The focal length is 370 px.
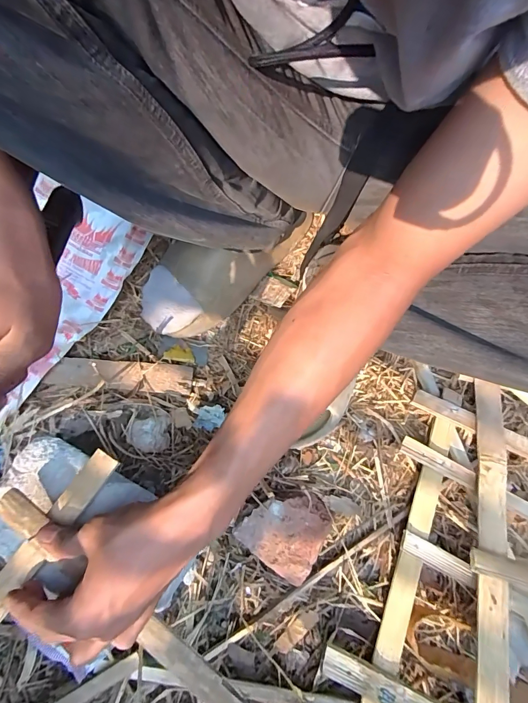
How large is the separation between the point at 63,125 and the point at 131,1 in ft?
0.235

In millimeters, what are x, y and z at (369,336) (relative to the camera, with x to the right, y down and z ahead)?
(77, -11, 268)

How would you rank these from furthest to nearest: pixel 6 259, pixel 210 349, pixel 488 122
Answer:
pixel 210 349
pixel 6 259
pixel 488 122

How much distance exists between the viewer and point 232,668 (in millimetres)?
345

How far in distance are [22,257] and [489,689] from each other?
0.467 metres

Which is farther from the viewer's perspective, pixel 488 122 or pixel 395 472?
pixel 395 472

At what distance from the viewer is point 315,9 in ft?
0.797

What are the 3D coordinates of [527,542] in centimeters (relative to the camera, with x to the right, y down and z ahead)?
(28.7, 20.8, 40.2)

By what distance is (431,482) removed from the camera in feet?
1.291

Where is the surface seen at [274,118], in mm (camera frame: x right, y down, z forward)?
(8, -180, 285)

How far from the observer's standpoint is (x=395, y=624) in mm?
340

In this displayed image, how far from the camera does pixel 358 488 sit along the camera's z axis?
16.12 inches

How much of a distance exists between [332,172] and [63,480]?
0.388 meters

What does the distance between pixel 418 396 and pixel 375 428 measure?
2.45 inches

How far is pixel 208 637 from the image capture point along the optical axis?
354 millimetres

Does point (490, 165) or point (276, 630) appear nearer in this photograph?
point (490, 165)

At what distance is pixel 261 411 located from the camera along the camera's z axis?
0.885 ft

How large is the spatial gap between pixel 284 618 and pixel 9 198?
16.51 inches

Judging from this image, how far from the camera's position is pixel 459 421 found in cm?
41.6

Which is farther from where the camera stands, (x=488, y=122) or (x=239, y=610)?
(x=239, y=610)

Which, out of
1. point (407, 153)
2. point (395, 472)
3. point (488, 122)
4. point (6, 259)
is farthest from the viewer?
point (395, 472)

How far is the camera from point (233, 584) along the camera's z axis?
14.54 inches

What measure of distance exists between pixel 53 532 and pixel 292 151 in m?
0.377
